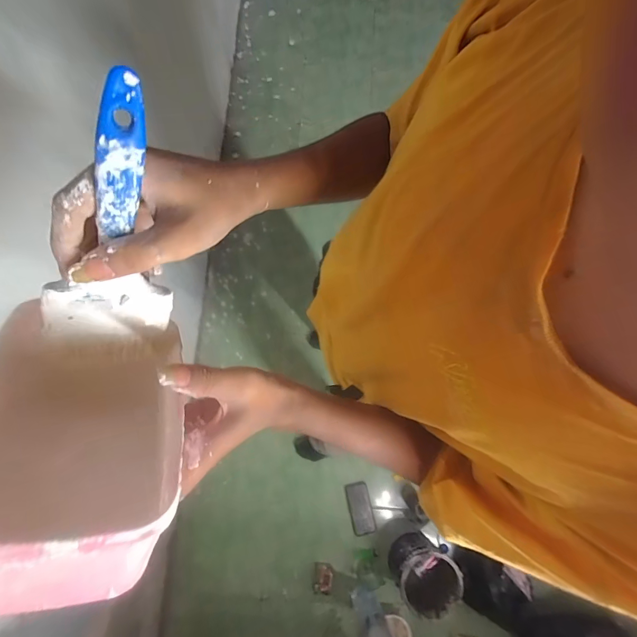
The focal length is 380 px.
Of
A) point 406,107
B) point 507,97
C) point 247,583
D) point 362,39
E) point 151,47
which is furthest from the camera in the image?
point 362,39

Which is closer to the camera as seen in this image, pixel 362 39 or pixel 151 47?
pixel 151 47

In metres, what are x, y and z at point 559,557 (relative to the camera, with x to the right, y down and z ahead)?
(0.162, 0.160, 0.255)

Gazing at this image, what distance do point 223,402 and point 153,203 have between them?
5.75 inches

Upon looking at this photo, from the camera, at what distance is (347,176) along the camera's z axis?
0.359 meters

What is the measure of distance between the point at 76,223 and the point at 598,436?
29.8cm

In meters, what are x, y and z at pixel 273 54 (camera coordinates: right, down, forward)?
(-0.205, -1.200, 1.726)

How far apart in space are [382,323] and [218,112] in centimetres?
211.2

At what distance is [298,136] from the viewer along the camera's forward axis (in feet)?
5.441

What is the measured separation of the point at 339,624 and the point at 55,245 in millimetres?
1462

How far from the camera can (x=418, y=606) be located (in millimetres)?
1132

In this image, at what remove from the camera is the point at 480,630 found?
1330 mm

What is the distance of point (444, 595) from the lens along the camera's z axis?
117.2cm

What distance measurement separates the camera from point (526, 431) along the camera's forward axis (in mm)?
210

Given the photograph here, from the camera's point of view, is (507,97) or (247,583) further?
(247,583)

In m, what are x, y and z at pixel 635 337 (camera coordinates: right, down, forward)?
(0.128, 0.008, 0.153)

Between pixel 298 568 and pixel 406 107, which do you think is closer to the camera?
pixel 406 107

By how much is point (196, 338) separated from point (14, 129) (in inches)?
38.06

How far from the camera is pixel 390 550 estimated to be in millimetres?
1304

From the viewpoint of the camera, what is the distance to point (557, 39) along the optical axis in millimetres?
186

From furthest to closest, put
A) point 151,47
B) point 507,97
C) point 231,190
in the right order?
point 151,47, point 231,190, point 507,97

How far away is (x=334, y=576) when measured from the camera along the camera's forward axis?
1281 mm

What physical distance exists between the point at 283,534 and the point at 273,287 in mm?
886
